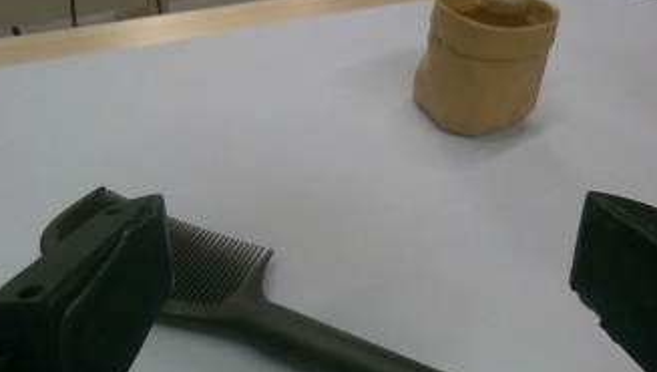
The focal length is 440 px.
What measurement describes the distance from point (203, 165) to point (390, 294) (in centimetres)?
13.0

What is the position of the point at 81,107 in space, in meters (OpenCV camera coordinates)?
(-0.161, -0.051, 0.282)

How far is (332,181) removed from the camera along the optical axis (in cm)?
25.5

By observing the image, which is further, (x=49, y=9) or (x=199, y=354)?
(x=49, y=9)

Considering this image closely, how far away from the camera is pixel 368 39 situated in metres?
0.387

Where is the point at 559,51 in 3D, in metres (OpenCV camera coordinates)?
(0.216, -0.126, 0.406)

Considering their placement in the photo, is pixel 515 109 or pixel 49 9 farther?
pixel 49 9

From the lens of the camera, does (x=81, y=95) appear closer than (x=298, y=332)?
No

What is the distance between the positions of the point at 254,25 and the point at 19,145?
253mm

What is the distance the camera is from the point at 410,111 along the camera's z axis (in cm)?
31.3

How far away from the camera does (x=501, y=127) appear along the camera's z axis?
29.8cm

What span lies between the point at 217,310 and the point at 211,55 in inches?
9.09

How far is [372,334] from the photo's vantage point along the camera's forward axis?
19.0 cm

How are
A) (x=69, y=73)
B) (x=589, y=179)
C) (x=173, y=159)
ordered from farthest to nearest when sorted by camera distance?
(x=69, y=73) → (x=589, y=179) → (x=173, y=159)

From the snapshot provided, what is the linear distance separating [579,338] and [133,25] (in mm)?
433

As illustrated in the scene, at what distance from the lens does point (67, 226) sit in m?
0.209

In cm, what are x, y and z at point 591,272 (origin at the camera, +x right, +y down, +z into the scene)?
(5.2, 1.7, 8.6)

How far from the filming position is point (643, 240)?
0.242ft

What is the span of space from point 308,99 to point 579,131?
0.198 meters

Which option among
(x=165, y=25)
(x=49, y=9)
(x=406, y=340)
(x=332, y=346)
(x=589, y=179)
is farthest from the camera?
(x=49, y=9)

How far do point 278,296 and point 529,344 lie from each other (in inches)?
4.49

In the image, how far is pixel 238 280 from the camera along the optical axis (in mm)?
193

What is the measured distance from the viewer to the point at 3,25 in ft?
3.868
